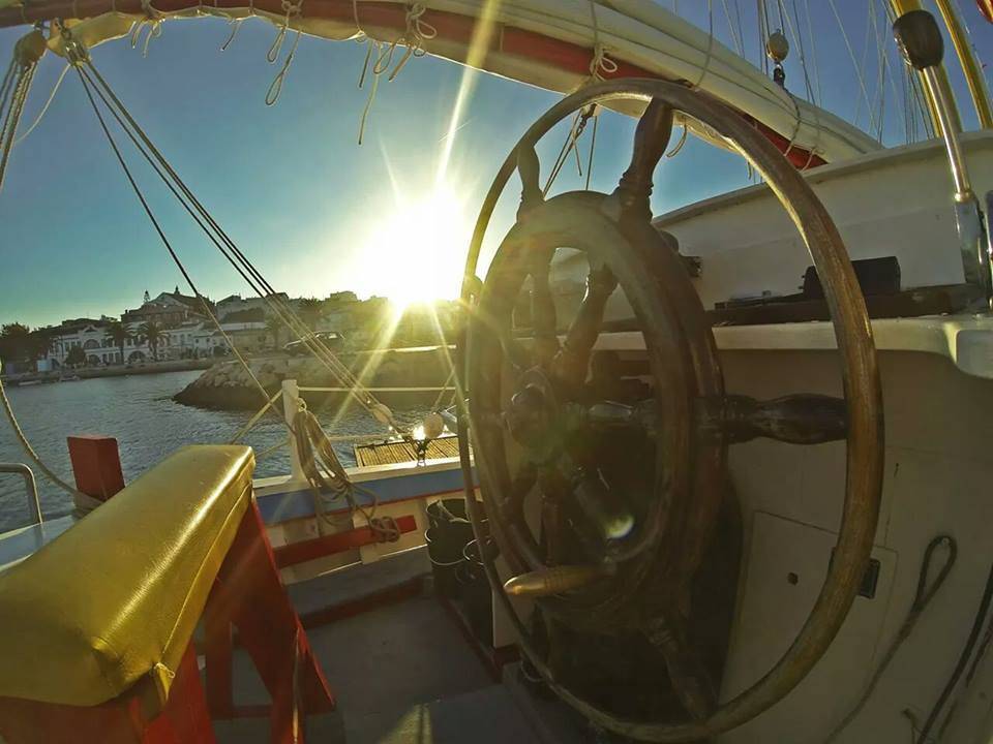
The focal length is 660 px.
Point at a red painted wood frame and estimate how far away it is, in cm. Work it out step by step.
Location: (336, 543)
Edges: (276, 558), (416, 522)
Size in the image = sqrt((416 - 276)^2 + (558 - 522)^2) = 145 px
Real size ≈ 58.2 cm
Distance from the camera = focal length * real size / size in the image = 660 * 58.2 / 145 = 264.9 cm
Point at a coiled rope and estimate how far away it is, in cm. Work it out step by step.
Location: (334, 477)
Edges: (293, 420), (381, 540)
Size in the image = sqrt((381 - 293)^2 + (540 - 420)^2) = 149 px
Real size ≈ 61.9 cm
Distance from the camera = focal length * real size / size in the image = 660 * 61.9 / 149 = 274.2 cm
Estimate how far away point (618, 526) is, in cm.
111.7
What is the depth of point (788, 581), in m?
1.332
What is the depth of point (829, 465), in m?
1.288
